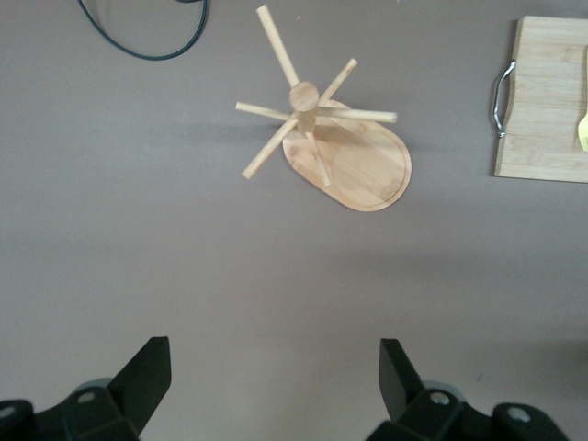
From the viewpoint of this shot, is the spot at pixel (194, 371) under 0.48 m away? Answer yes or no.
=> No.
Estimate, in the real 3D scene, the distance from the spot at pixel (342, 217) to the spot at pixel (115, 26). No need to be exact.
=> 0.48 m.
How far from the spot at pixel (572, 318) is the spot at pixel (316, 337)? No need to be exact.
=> 0.44 m.
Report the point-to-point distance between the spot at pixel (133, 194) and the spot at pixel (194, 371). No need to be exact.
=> 0.34 m.
